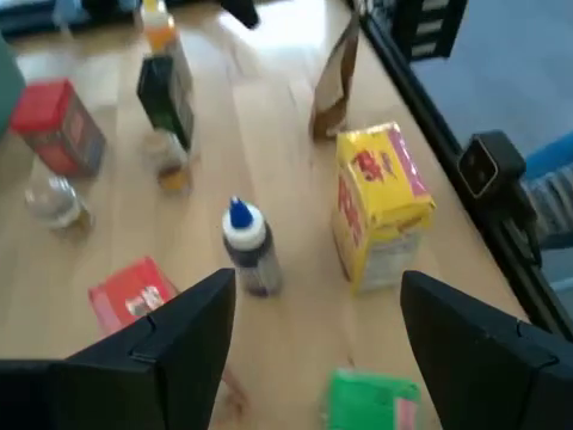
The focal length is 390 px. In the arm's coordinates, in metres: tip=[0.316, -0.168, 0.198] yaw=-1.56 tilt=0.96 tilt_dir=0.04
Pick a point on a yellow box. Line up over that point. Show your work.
Yellow box: at (380, 203)
Spot straight below the gripper: (310, 409)
Error right in the image ≈ 0.043 m
Error up in the image ≈ 0.087 m
Image right, in the arm's axes = (cos(yaw), sin(yaw)) = (cos(-1.56), sin(-1.56)) = (0.011, -1.000)
Image up, in the arm's axes = (-sin(yaw), cos(yaw)) = (1.000, 0.011)
Move = error right * image right + error up * image up = 0.043 * (0.011, -1.000) + 0.087 * (1.000, 0.011) = (0.087, -0.042) m
Target = tip + move = (0.316, -0.168) + (0.087, -0.042) = (0.403, -0.210) m
Distance to move = sqrt(0.087^2 + (-0.042)^2) = 0.097 m
Lined up before the move (within 0.02 m)? 0.097 >= 0.02, so no
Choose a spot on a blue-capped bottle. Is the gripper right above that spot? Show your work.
Blue-capped bottle: at (251, 244)
Spot straight below the gripper: (310, 409)
Error right in the image ≈ -0.035 m
Error up in the image ≈ 0.085 m
Image right, in the arm's axes = (cos(yaw), sin(yaw)) = (cos(-1.56), sin(-1.56)) = (0.011, -1.000)
Image up, in the arm's axes = (-sin(yaw), cos(yaw)) = (1.000, 0.011)
Move = error right * image right + error up * image up = -0.035 * (0.011, -1.000) + 0.085 * (1.000, 0.011) = (0.085, 0.036) m
Target = tip + move = (0.316, -0.168) + (0.085, 0.036) = (0.401, -0.132) m
Distance to move = sqrt(0.085^2 + 0.036^2) = 0.092 m
Lined up (within 0.02 m)? 0.092 >= 0.02, so no
